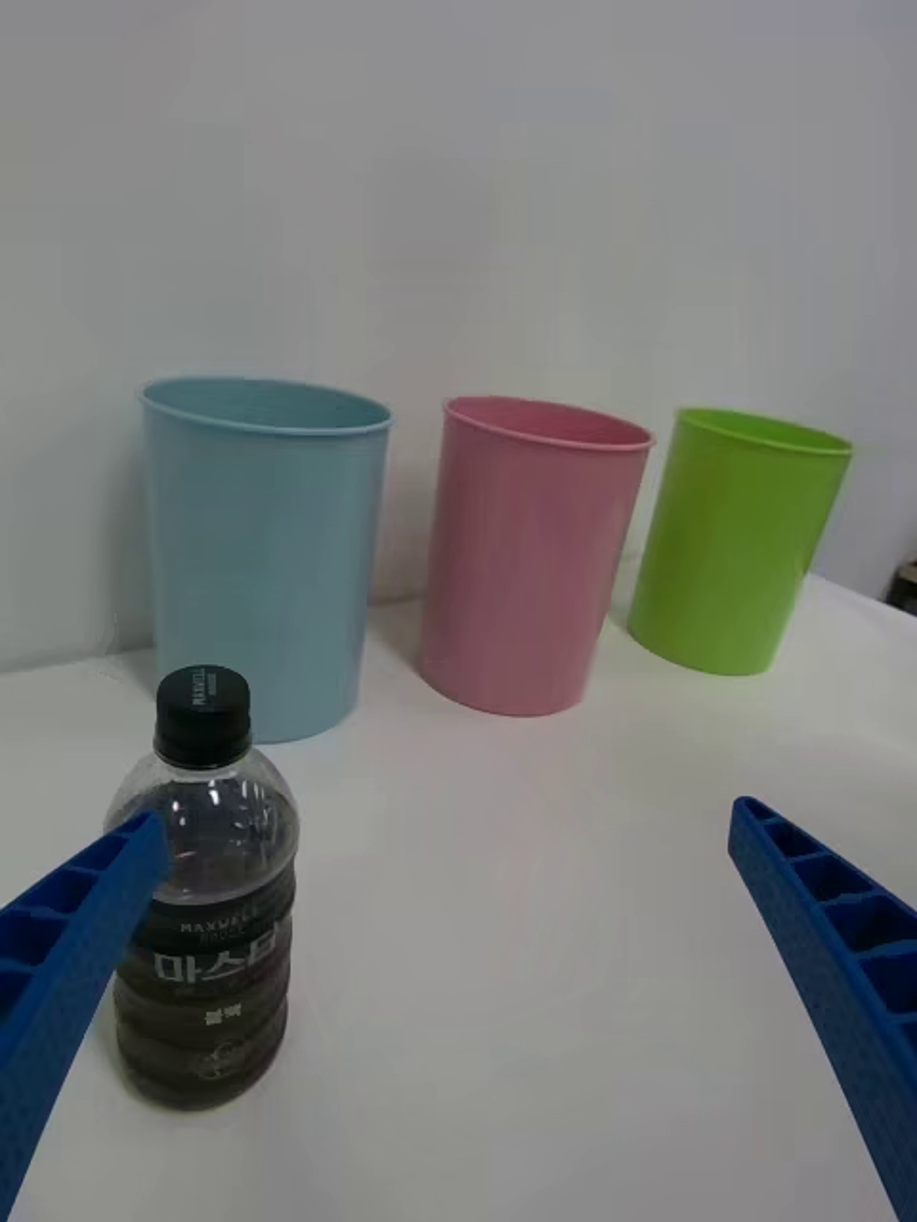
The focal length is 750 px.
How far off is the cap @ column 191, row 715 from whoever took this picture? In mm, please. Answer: roughly 236 millimeters
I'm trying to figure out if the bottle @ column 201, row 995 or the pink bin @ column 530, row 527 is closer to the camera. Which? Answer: the bottle
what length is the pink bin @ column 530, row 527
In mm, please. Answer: roughly 270 millimeters
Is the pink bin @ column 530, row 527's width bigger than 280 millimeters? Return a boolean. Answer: false
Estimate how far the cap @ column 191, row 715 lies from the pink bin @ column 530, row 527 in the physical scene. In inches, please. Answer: roughly 13.3 inches
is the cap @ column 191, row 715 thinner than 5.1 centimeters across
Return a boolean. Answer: true
